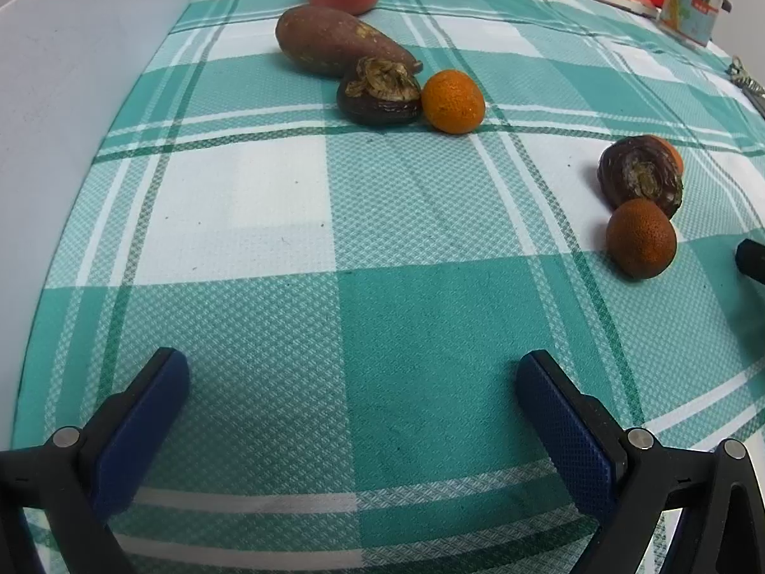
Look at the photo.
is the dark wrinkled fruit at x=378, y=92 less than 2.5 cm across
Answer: No
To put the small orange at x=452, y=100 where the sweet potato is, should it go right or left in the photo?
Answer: Left
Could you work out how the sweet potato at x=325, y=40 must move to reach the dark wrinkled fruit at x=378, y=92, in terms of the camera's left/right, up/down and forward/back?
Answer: 2.7 cm right; 4.1 cm down; 2.3 cm back
